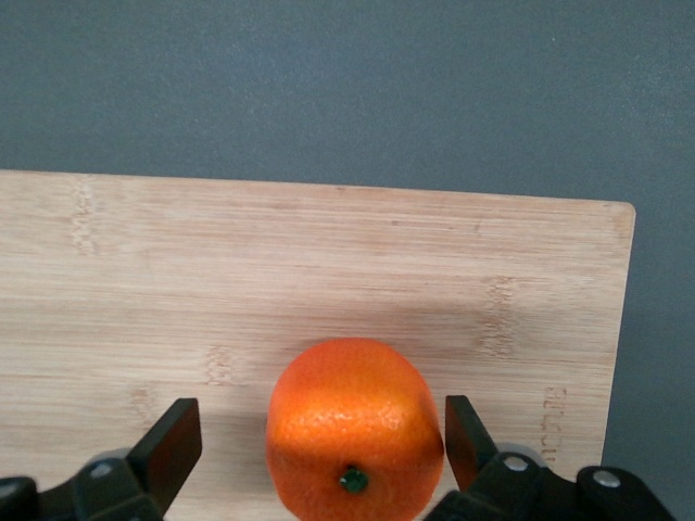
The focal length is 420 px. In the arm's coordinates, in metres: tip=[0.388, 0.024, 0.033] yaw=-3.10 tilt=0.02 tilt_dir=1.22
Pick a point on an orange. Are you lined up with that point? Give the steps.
Orange: at (355, 447)
Going straight down, the gripper lands at: (324, 424)
Error right in the image ≈ 0.012 m
Error up in the image ≈ 0.007 m (as if seen from straight overhead; perspective puts the point's pixel below the landing spot)
Image right, in the arm's axes = (cos(yaw), sin(yaw)) = (cos(-3.10), sin(-3.10)) = (-0.999, -0.042)
Image up, in the arm's axes = (-sin(yaw), cos(yaw)) = (0.042, -0.999)
Move = error right · image right + error up · image up = 0.012 · (-0.999, -0.042) + 0.007 · (0.042, -0.999) = (-0.012, -0.007) m
New position = tip + move = (0.388, 0.024) + (-0.012, -0.007) = (0.376, 0.017) m
Distance to move = √((-0.012)² + (-0.007)²) = 0.014 m
Lined up (within 0.02 m)? 0.014 < 0.02, so yes
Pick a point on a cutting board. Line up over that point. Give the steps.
Cutting board: at (153, 290)
Going straight down, the gripper lands at: (324, 424)
Error right in the image ≈ -0.076 m
Error up in the image ≈ 0.049 m
Image right, in the arm's axes = (cos(yaw), sin(yaw)) = (cos(-3.10), sin(-3.10)) = (-0.999, -0.042)
Image up, in the arm's axes = (-sin(yaw), cos(yaw)) = (0.042, -0.999)
Move = error right · image right + error up · image up = -0.076 · (-0.999, -0.042) + 0.049 · (0.042, -0.999) = (0.078, -0.046) m
New position = tip + move = (0.388, 0.024) + (0.078, -0.046) = (0.466, -0.022) m
Distance to move = √(0.078² + (-0.046)²) = 0.091 m
Lined up to begin with (within 0.02 m)? 0.091 ≥ 0.02, so no
